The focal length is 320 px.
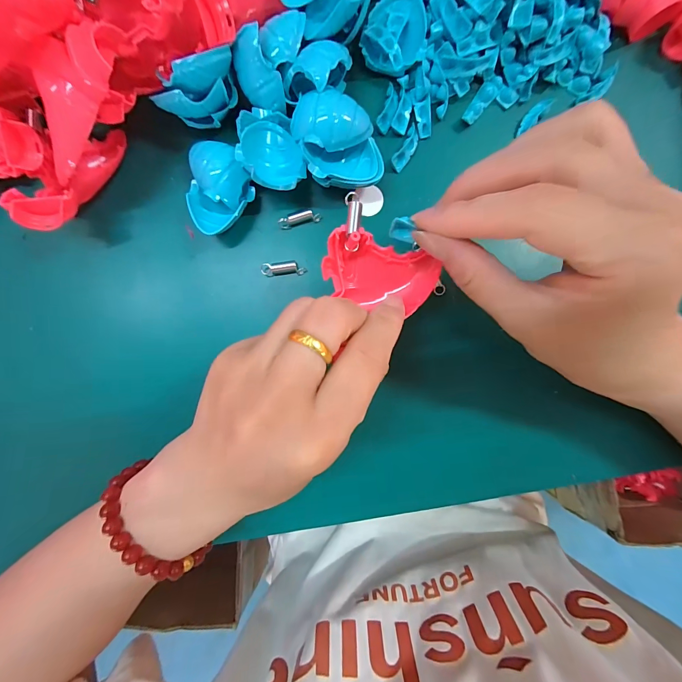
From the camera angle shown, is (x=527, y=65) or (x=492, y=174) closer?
(x=492, y=174)

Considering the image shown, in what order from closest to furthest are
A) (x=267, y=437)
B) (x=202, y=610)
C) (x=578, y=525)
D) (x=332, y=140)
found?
(x=267, y=437) < (x=332, y=140) < (x=202, y=610) < (x=578, y=525)

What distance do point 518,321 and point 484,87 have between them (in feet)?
0.550

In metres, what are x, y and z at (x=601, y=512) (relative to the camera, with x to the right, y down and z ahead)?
(0.503, 0.331, 0.622)

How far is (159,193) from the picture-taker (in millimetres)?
209

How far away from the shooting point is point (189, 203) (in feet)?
0.638

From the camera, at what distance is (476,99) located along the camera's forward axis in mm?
206

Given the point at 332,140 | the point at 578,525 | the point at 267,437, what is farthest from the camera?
the point at 578,525

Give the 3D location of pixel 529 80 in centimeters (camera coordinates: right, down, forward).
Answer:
(11.8, -16.3, 20.2)

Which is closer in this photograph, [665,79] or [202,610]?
[665,79]

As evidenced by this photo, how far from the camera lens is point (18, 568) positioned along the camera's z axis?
0.584ft

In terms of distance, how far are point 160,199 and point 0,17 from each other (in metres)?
0.091

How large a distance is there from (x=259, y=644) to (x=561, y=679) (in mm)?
183

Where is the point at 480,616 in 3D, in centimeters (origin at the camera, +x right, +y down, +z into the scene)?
(8.6, 16.8, 19.7)

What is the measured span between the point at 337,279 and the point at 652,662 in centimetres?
24.2

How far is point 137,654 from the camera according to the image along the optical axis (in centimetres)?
20.2

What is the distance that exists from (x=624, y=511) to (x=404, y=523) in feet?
2.394

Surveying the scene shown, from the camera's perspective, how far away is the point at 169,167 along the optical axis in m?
0.206

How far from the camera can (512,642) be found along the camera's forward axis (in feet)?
0.588

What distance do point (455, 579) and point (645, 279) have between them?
22.3cm

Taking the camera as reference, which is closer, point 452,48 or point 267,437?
point 267,437

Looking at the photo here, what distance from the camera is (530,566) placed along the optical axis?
22.3cm

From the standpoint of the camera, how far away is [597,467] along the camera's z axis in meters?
0.221
